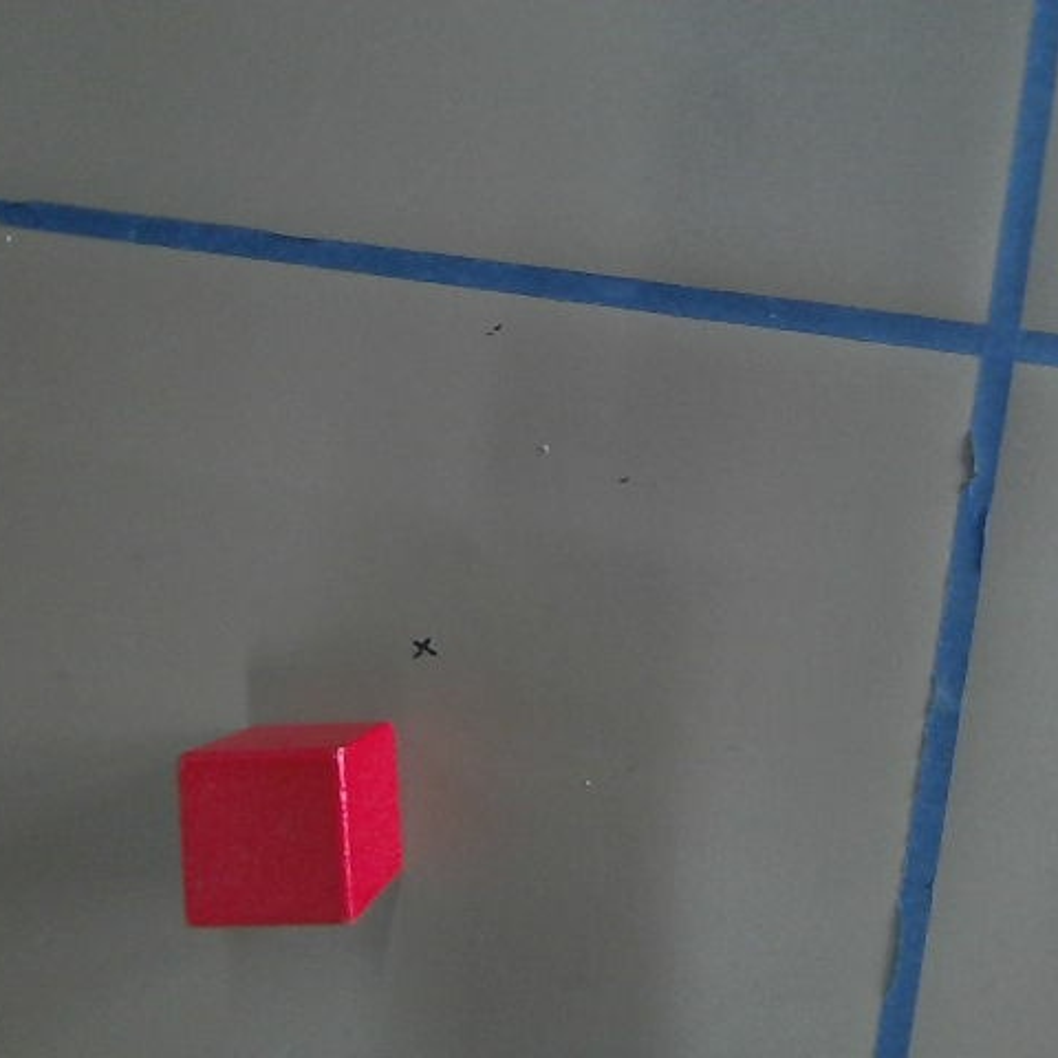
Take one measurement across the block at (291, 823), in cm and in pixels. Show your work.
Real span ≈ 6.5 cm
Endpoints: (181, 829), (399, 819)
Span in pixels = √((399 − 181)² + (829 − 819)²) = 218 px
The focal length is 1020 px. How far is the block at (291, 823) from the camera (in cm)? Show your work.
Distance from the camera = focal length × real span ÷ span in pixels = 1020 × 6.5 ÷ 218 = 30.4 cm
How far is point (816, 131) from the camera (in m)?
0.326
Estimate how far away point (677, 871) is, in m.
0.325
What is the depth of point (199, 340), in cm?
34.4
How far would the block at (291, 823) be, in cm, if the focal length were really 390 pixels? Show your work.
Distance from the camera = focal length × real span ÷ span in pixels = 390 × 6.5 ÷ 218 = 11.6 cm
